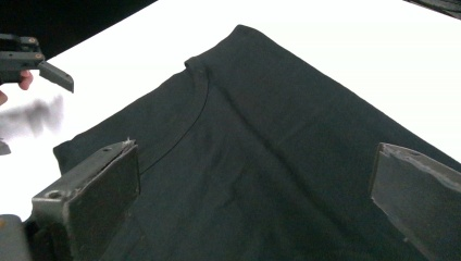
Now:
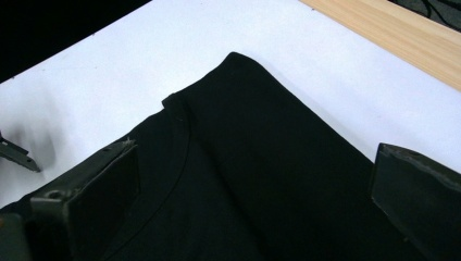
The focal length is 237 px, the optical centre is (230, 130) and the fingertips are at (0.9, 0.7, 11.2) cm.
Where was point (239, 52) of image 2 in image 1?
[245, 24]
